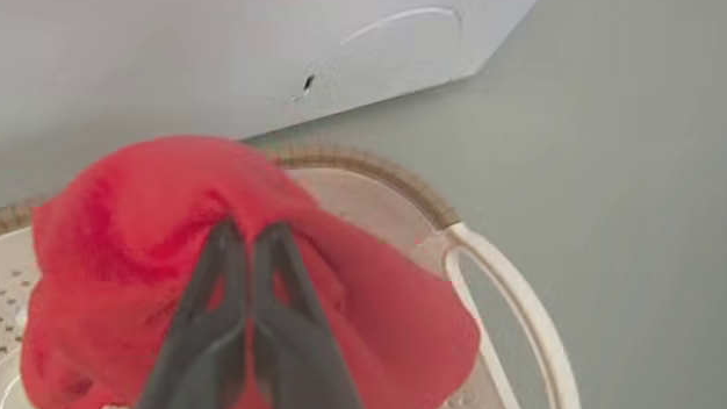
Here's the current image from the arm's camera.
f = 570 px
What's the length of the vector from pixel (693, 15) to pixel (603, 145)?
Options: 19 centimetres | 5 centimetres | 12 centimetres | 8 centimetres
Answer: 19 centimetres
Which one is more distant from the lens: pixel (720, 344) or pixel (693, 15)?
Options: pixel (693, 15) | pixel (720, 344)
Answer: pixel (693, 15)
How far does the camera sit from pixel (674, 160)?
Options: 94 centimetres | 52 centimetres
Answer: 52 centimetres
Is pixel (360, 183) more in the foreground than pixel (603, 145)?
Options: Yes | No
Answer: Yes
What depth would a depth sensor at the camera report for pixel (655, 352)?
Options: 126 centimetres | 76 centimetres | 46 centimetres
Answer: 46 centimetres
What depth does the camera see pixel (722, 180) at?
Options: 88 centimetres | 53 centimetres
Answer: 53 centimetres
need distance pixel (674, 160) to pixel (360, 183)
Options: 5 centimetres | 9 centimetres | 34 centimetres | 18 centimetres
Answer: 34 centimetres
